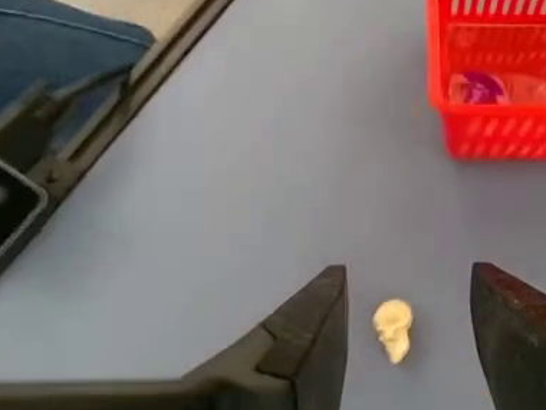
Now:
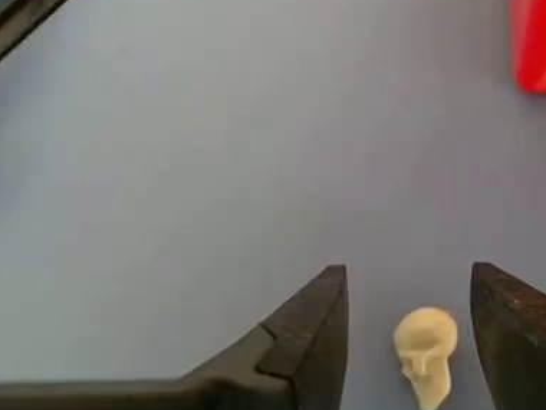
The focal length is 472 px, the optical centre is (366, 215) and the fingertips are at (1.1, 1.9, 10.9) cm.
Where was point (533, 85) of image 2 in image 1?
[457, 154]
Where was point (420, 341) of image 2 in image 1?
[390, 320]
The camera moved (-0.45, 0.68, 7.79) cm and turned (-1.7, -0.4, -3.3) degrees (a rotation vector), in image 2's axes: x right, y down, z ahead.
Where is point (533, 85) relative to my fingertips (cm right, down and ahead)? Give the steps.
Match in image 1: (457, 154)
Lens distortion: small
Corrected for the turn = (457, 154) rotated by (1.7, 0.4, 3.3) degrees = (465, 145)
Parallax in x = 465 − 533 = -68 px
Pixels from centre = 465 − 366 = 99 px
Depth = (focal length × move right − pixels from centre × move ahead) ÷ parallax = (472 × (-0.45) − 99 × 7.79) ÷ (-68) = (-212.4 − 771.21) ÷ (-68) = -983.61 ÷ (-68) = 14.5 cm
Right of the camera = (x − centre x) × depth ÷ focal length = (533 − 366) × 14.5 ÷ 472 = 5.1 cm
Down from the camera = (y − centre y) × depth ÷ focal length = (85 − 215) × 14.5 ÷ 472 = -4.0 cm
Offset = (right, down, depth) − fingertips = (5.1, -4.0, 14.5) − (1.1, 1.9, 10.9) = (4.0, -5.9, 3.6) cm
Is that point where the fingertips would close? no
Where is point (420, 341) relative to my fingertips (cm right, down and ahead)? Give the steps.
Match in image 1: (390, 320)
Lens distortion: small
Corrected for the turn = (390, 320) rotated by (1.7, 0.4, 3.3) degrees = (387, 307)
Parallax in y = 307 − 341 = -34 px
Pixels from centre = 307 − 215 = 92 px
Depth = (focal length × move down − pixels from centre × move ahead) ÷ parallax = (472 × 0.68 − 92 × 7.79) ÷ (-34) = (320.96 − 716.68) ÷ (-34) = -395.72 ÷ (-34) = 11.6 cm
Right of the camera = (x − centre x) × depth ÷ focal length = (420 − 366) × 11.6 ÷ 472 = 1.3 cm
Down from the camera = (y − centre y) × depth ÷ focal length = (341 − 215) × 11.6 ÷ 472 = 3.1 cm
Offset = (right, down, depth) − fingertips = (1.3, 3.1, 11.6) − (1.1, 1.9, 10.9) = (0.2, 1.2, 0.7) cm
Is that point where the fingertips would close? maybe
